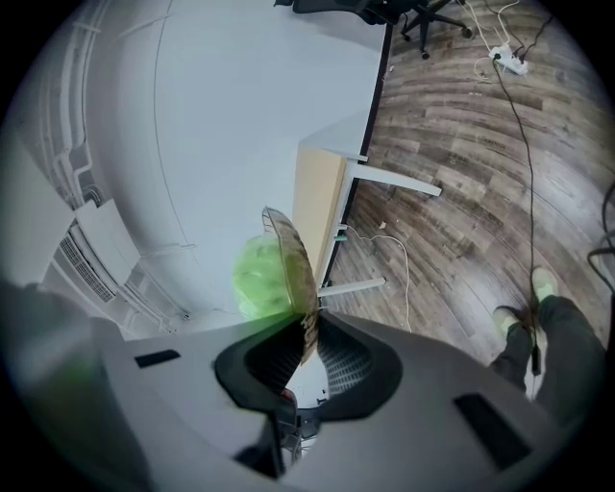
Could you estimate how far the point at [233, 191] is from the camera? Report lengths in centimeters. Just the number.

132.2

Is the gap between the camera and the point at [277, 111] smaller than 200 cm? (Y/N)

Y.

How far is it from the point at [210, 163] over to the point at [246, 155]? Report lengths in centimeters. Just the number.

34.8

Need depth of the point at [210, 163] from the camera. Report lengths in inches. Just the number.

42.9

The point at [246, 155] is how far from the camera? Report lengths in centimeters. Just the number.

113.8

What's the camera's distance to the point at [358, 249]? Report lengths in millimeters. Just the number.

1657

